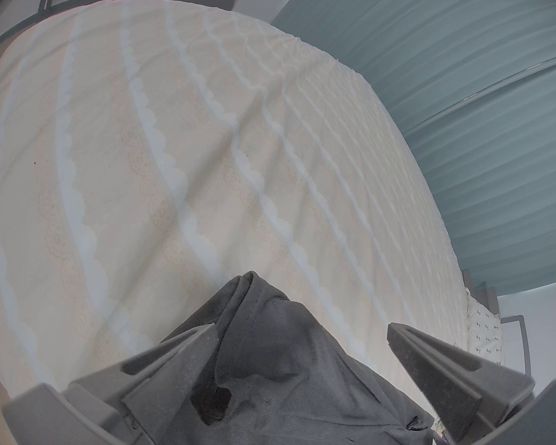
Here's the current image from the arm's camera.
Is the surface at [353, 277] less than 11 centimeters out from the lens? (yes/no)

No.

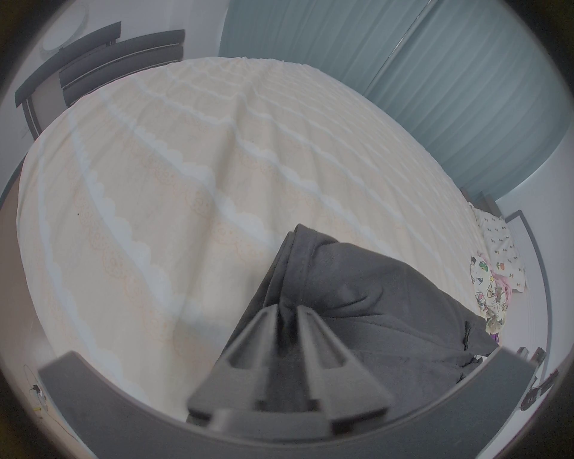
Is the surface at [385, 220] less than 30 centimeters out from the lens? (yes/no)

Yes.

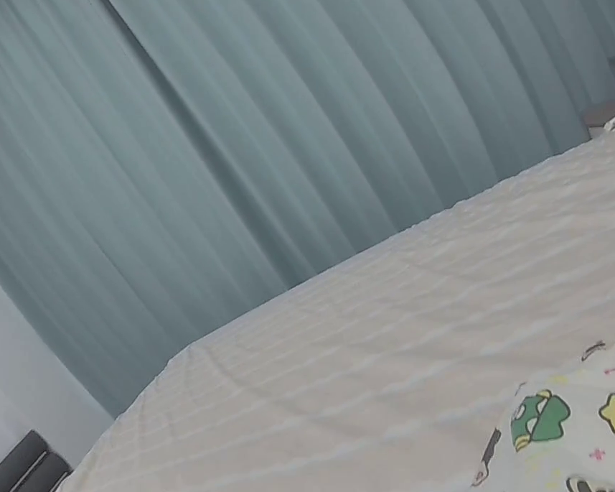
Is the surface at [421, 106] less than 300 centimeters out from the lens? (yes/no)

Yes.

